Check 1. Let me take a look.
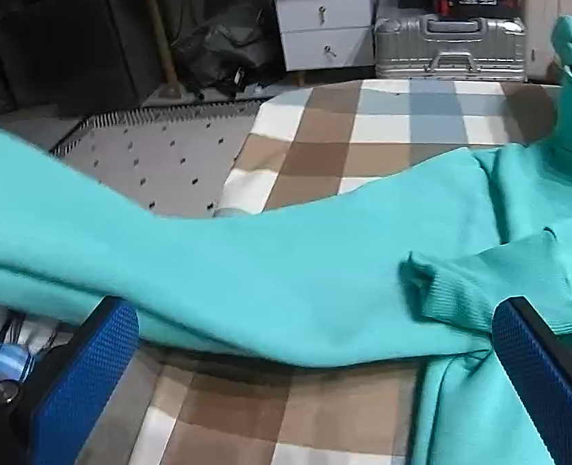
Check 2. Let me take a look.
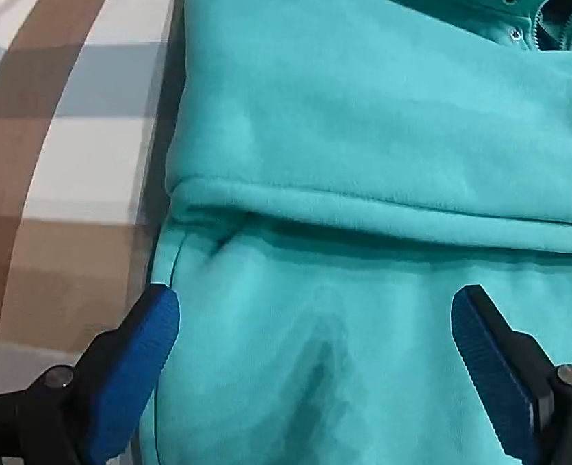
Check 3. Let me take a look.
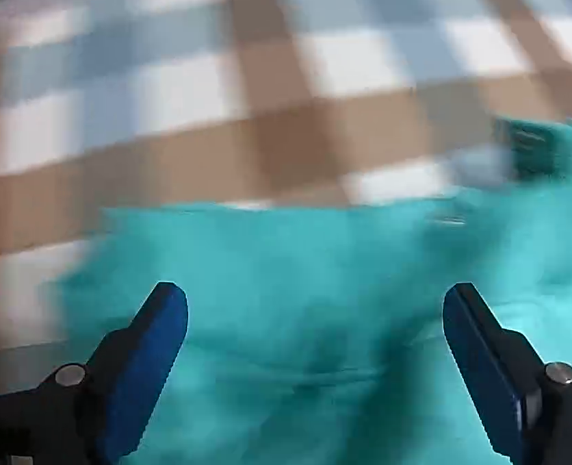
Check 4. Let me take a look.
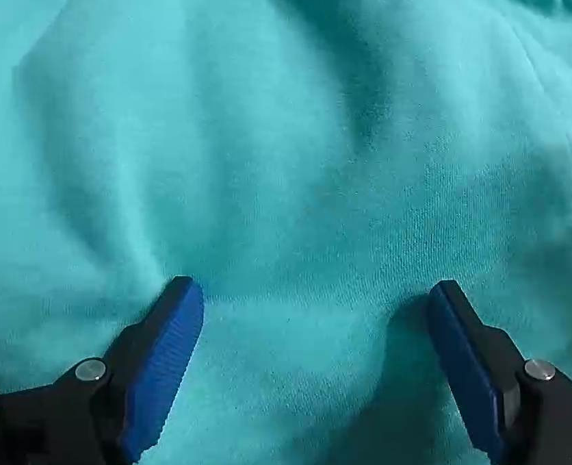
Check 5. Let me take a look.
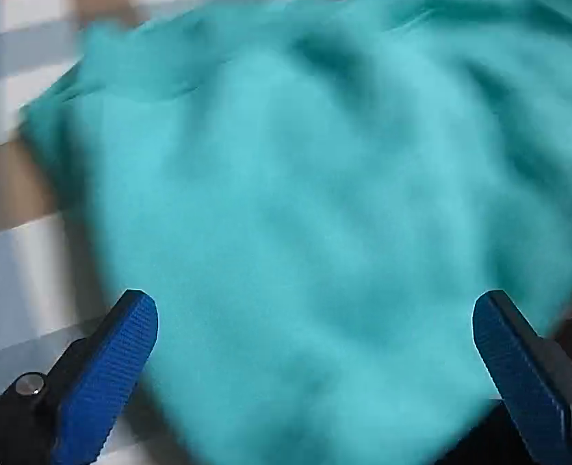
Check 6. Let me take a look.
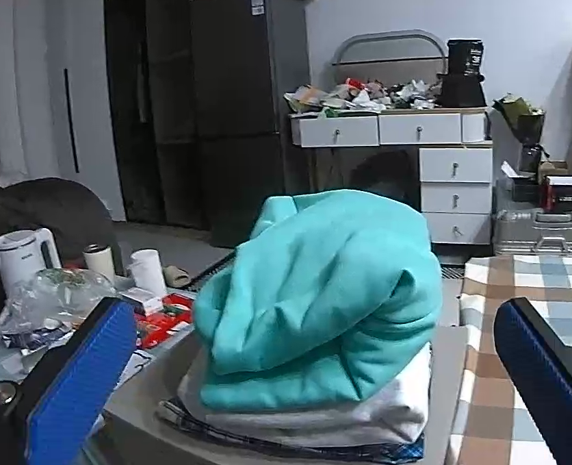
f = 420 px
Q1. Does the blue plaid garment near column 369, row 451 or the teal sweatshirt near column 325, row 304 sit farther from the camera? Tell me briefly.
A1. I'd go with the blue plaid garment.

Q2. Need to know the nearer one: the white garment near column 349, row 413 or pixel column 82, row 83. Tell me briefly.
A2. The white garment near column 349, row 413 is nearer the lens.

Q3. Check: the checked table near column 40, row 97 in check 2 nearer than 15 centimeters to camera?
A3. no

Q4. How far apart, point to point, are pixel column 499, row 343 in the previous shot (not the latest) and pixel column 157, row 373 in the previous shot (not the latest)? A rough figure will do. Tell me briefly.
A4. It's about 11 centimeters.

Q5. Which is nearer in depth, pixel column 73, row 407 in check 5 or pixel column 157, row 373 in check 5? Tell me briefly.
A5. Pixel column 73, row 407 in check 5 is nearer.

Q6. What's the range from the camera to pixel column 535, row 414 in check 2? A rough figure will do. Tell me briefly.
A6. Close to 7 centimeters.

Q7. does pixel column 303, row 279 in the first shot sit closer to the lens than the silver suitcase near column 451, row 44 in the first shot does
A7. yes

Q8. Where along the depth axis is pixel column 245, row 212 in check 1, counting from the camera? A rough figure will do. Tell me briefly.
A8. Roughly 33 centimeters.

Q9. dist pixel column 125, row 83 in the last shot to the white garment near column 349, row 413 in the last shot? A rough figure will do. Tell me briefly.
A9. It comes to 230 centimeters.

